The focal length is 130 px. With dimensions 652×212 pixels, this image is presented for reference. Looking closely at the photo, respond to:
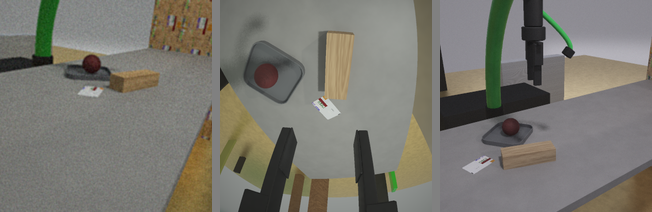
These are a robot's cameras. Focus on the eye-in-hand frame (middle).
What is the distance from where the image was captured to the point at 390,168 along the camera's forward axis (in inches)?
27.00

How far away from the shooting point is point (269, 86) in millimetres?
315

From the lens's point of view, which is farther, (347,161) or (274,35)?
(347,161)

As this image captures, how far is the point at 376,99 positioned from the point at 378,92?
0.024 metres

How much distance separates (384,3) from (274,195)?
1.175 ft

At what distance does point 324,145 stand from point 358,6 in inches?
20.17

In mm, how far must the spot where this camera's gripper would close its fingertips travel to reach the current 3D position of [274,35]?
297

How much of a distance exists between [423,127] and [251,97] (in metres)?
1.107

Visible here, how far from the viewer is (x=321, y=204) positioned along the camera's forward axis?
131.3 centimetres

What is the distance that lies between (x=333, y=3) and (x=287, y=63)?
19.1 cm

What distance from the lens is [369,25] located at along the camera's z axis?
25.2 centimetres

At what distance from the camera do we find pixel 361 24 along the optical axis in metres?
0.253

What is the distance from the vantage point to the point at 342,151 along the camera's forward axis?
0.574 meters

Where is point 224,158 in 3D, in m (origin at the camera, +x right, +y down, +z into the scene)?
(-1.664, 0.850, 1.600)

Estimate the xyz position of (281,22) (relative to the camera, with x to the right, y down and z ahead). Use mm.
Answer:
(-109, -200, 263)

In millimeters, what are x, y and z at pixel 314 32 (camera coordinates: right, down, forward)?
(-28, -172, 276)

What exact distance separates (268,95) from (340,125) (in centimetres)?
26.4

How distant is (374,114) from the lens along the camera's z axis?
0.418 metres

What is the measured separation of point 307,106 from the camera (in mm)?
422

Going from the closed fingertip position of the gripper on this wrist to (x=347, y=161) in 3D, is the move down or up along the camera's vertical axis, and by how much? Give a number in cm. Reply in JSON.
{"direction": "down", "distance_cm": 26.2}

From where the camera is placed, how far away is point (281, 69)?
0.341 m
